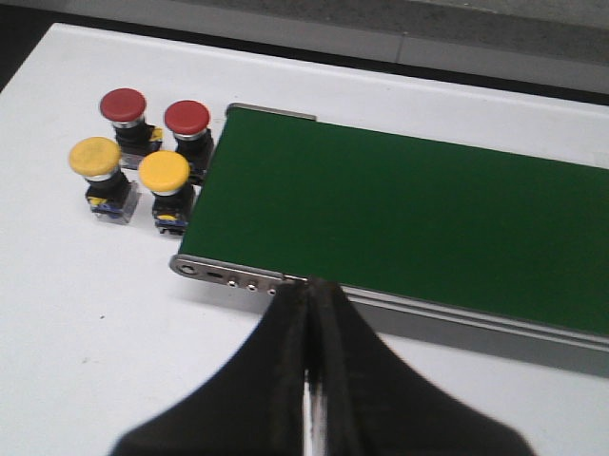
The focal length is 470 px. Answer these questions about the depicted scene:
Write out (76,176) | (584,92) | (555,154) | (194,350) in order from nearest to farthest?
(194,350) < (76,176) < (555,154) < (584,92)

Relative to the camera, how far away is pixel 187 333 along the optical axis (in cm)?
36.2

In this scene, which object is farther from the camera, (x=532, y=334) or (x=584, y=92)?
(x=584, y=92)

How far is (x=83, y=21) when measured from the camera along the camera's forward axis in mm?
567

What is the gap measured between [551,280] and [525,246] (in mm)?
29

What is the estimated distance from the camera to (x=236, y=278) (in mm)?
325

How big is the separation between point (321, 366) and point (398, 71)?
0.51 metres

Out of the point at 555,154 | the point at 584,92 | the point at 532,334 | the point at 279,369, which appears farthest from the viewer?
the point at 584,92

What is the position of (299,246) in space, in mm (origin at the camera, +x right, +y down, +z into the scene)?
(-4, 28, 334)

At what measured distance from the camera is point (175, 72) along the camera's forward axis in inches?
20.61

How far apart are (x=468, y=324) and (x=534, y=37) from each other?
0.32 meters

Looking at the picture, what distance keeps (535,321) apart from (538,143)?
249 mm

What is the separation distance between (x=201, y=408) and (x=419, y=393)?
0.103 ft

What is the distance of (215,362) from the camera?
0.35 m

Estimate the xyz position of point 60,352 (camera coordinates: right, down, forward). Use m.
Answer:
(-0.182, 0.109, 0.349)

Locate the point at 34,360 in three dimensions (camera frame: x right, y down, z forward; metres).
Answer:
(-0.198, 0.113, 0.345)

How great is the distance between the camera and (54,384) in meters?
0.34

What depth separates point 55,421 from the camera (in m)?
0.32

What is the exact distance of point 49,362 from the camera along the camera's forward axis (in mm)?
345

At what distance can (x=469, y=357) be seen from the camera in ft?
1.21

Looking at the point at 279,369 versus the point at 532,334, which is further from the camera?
the point at 532,334

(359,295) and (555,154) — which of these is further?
(555,154)

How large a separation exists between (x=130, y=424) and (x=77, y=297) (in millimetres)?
110
